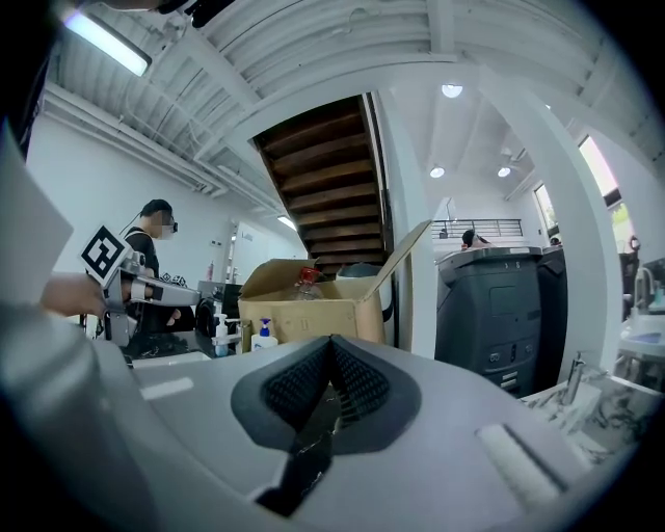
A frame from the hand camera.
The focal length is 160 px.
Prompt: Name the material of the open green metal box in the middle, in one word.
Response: Cardboard

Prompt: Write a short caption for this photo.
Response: Gripper facing an open box in a white-walled room

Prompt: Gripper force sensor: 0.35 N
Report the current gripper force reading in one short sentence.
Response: The gripper force sensor reads 0.35 N.

Prompt: The spot at 329,137 is how far from the camera? Round it. Don't use digits.
Response: One hundred thirty-nine centimetres

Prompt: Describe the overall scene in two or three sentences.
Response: A wide-angle view looks past a dark, textured gripper into a bright white room with exposed ceiling beams and a wooden staircase seen from below. An open cardboard box sits just beyond the gripper, with pump bottles beside it and large dark bins to the right. A person in dark clothing stands on the left, near a device bearing a black-and-white square marker.

